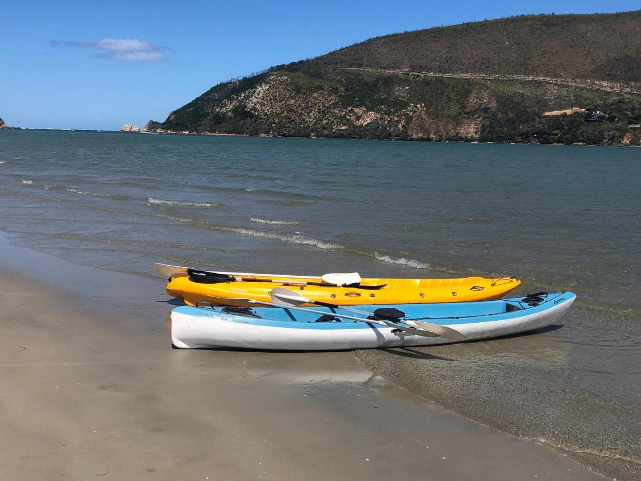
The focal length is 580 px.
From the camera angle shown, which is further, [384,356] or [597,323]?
[597,323]

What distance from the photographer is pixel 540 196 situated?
22.8m

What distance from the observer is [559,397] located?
5.79 meters

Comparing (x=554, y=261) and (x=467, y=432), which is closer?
(x=467, y=432)

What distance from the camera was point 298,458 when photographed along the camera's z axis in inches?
173

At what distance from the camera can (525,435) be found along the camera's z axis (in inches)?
195

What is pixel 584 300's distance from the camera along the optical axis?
29.8ft

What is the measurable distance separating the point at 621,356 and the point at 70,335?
6546 millimetres

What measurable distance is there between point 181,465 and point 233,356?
2325 mm

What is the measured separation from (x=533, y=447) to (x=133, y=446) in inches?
127

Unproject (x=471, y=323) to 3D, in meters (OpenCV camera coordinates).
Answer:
(1.87, 1.03, 7.16)

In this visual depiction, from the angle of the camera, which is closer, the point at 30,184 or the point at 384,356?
the point at 384,356

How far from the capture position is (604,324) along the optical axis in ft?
26.6

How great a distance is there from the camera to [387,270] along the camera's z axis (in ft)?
36.0

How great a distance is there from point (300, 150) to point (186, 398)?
2256 inches

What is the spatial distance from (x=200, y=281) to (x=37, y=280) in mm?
3152

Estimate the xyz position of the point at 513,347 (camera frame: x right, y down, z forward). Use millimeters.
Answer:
(2443, 1348, 7297)

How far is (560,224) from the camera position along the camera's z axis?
16.0 m

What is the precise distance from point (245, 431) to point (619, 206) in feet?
62.8

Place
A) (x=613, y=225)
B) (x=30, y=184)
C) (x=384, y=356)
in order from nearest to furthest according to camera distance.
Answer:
1. (x=384, y=356)
2. (x=613, y=225)
3. (x=30, y=184)

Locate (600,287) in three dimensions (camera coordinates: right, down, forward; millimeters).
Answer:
(4735, 799, 9750)

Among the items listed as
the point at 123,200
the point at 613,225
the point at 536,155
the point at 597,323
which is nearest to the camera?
the point at 597,323

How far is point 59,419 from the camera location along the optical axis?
4758 millimetres
